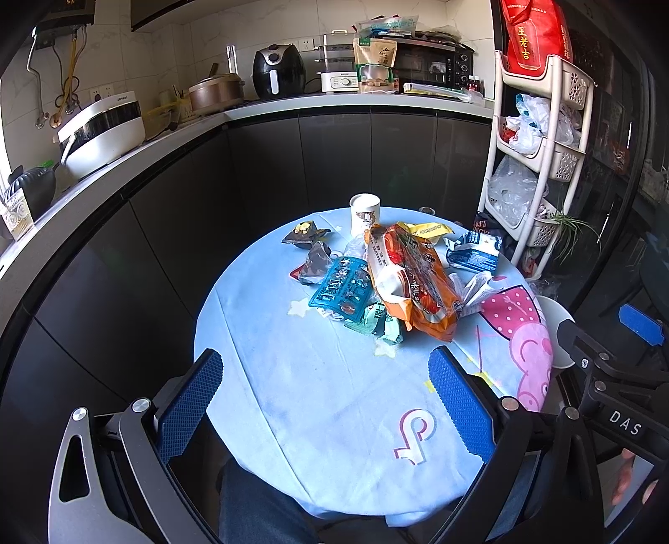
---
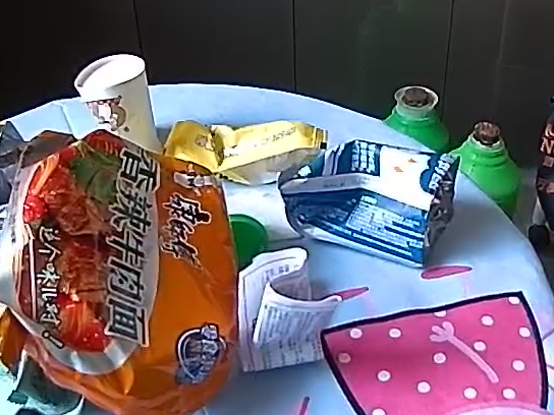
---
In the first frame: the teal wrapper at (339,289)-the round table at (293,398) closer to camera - The round table
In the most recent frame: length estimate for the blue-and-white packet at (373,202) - 11 cm
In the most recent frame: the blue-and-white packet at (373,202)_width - 7 cm
